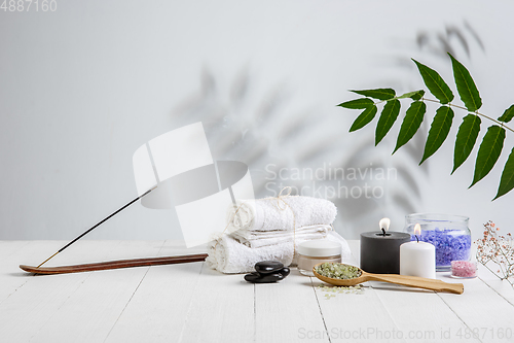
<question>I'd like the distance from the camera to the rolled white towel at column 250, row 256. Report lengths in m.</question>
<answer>1.04 m.</answer>
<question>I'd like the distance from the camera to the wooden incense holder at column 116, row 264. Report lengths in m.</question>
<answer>1.08 m.</answer>
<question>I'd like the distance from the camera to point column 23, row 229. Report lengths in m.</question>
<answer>1.35 m.</answer>
